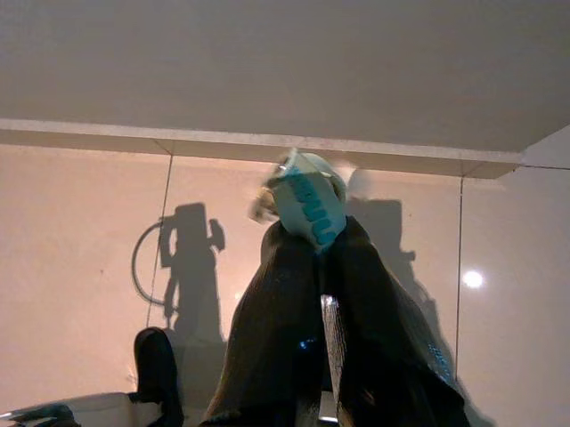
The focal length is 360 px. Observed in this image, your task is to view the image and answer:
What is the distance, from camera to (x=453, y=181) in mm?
645

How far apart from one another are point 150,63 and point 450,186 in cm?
52.4

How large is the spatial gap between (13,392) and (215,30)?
0.752 m

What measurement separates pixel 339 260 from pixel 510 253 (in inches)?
26.84

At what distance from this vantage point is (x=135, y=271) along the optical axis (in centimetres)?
68.4

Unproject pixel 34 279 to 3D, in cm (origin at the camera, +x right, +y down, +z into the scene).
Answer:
(-48.8, 13.1, 70.5)

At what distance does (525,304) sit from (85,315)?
796 millimetres

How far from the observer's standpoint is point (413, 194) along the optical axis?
0.647m

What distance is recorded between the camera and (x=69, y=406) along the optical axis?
0.368 m

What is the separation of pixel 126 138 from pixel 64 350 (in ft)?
1.362

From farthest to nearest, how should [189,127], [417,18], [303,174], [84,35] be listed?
[189,127]
[84,35]
[417,18]
[303,174]

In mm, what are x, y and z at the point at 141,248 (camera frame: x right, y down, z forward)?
(-272, 69, 689)

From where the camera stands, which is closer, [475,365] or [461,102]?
[461,102]

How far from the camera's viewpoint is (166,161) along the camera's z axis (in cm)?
70.5

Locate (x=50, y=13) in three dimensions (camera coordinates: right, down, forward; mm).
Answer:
(-221, -189, 340)

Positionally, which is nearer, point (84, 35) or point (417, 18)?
point (417, 18)

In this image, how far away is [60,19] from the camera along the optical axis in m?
0.346

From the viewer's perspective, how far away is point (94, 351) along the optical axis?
67.1 centimetres

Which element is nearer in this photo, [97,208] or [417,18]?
[417,18]

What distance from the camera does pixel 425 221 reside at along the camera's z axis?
64.1 cm

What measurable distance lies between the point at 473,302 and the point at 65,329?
748mm

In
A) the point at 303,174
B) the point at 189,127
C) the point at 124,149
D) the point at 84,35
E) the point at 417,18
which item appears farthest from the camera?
the point at 124,149

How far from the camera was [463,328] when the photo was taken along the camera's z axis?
61.7 cm
